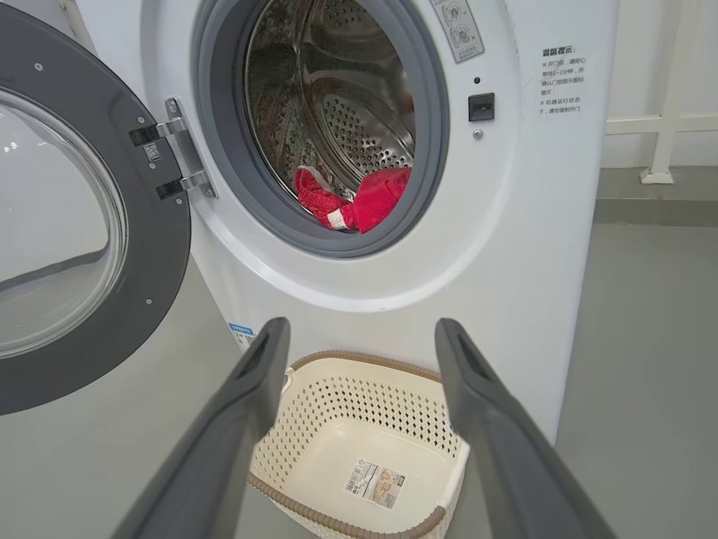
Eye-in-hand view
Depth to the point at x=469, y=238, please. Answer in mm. 400 mm
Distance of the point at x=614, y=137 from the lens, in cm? 112 cm
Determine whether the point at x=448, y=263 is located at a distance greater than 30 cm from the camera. yes
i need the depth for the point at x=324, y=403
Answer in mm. 610 mm
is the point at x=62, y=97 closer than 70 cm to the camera yes
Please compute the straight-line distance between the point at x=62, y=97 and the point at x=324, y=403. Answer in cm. 54 cm
